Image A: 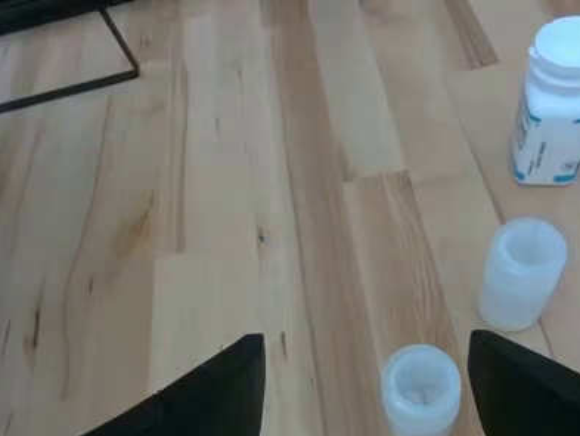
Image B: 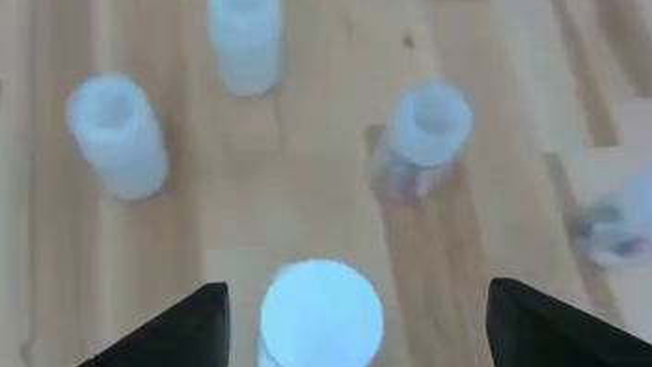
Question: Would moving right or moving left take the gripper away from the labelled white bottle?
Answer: right

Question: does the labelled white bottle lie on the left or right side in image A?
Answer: right

